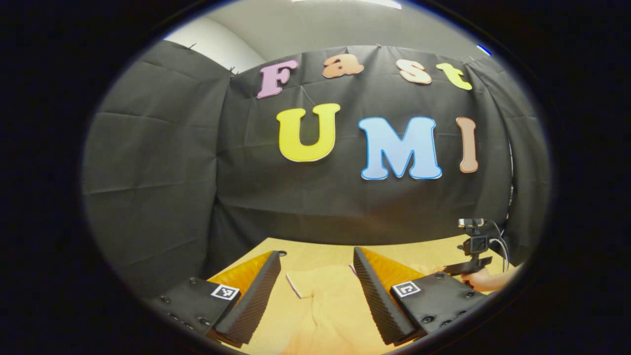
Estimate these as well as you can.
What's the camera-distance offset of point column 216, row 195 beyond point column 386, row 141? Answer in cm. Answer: 28.6
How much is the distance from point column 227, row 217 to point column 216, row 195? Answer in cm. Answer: 20.1
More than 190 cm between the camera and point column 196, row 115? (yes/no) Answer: no
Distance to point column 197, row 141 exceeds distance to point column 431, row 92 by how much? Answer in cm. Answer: 26.9
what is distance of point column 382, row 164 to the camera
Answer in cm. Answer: 69.9
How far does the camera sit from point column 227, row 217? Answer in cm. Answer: 93.4
